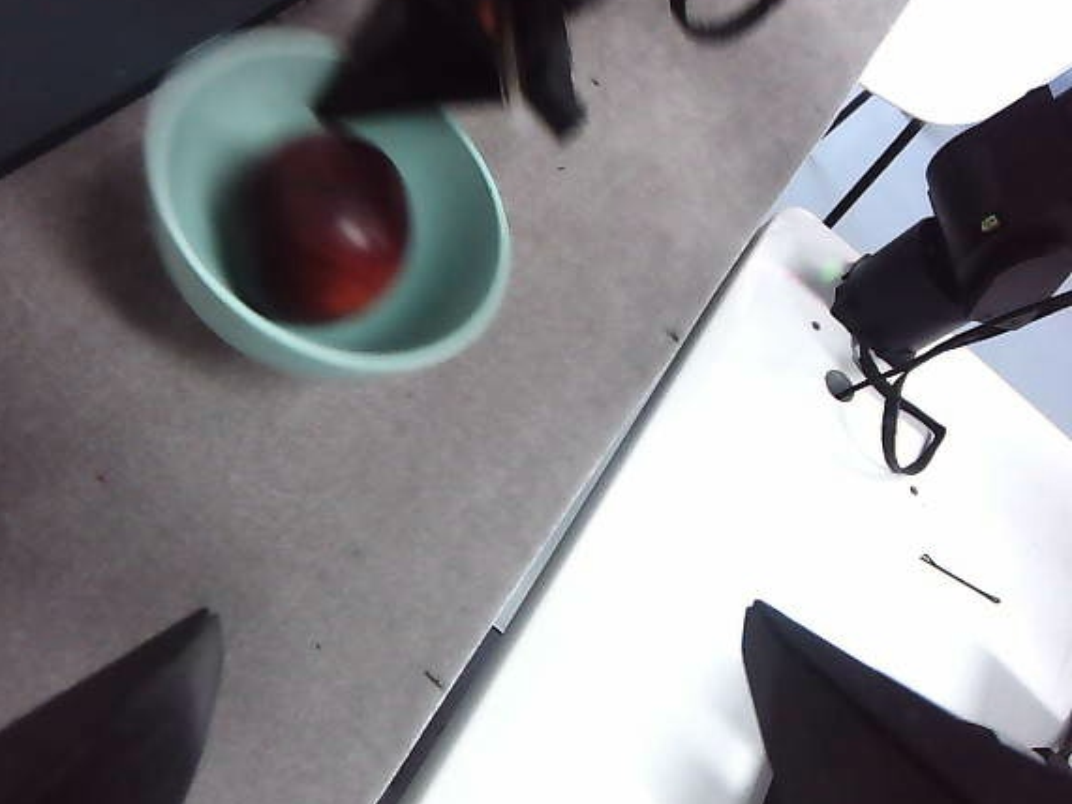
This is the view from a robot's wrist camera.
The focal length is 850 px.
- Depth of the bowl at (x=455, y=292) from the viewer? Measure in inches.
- 13.5 inches
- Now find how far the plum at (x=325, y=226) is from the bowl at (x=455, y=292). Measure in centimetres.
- 6.3 centimetres
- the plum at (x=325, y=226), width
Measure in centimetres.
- 5.8 centimetres
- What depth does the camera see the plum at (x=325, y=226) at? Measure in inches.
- 11.8 inches
